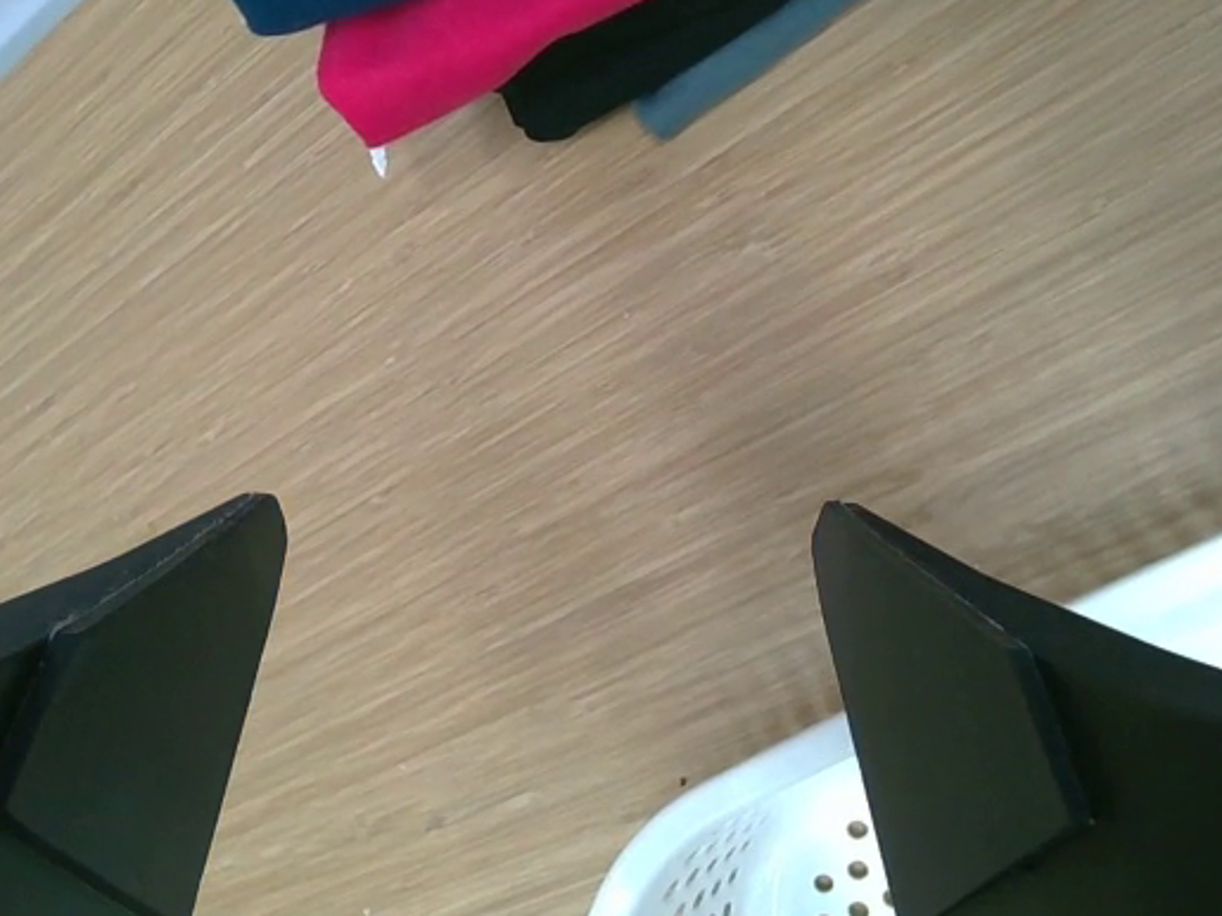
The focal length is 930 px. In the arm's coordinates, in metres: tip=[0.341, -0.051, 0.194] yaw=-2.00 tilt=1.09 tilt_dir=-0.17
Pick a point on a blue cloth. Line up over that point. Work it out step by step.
Blue cloth: at (748, 58)
Where the gripper would land: (792, 546)
Error right in the picture ~ -0.005 m
Error up in the picture ~ 0.168 m
Picture right, in the arm's axes = (cos(yaw), sin(yaw)) = (cos(-2.00), sin(-2.00)) = (-0.416, -0.909)
Picture up, in the arm's axes = (-sin(yaw), cos(yaw)) = (0.909, -0.416)
Move = error right * picture right + error up * picture up = -0.005 * (-0.416, -0.909) + 0.168 * (0.909, -0.416) = (0.155, -0.065) m
New position = tip + move = (0.341, -0.051) + (0.155, -0.065) = (0.496, -0.116) m
Length of the move = sqrt(0.155**2 + (-0.065)**2) = 0.168 m
Already lined up (within 0.02 m)? 0.168 >= 0.02, so no
